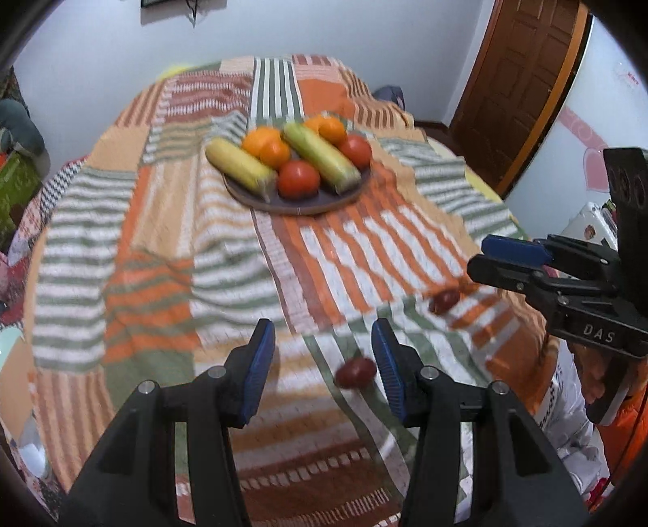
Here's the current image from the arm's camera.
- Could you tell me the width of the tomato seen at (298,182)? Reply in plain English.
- The real-world width of the tomato seen at (298,182) is close to 47 mm.
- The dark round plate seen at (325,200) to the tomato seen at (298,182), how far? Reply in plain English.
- Measured in 3D, the distance from the dark round plate seen at (325,200) to the tomato seen at (298,182) is 37 mm.
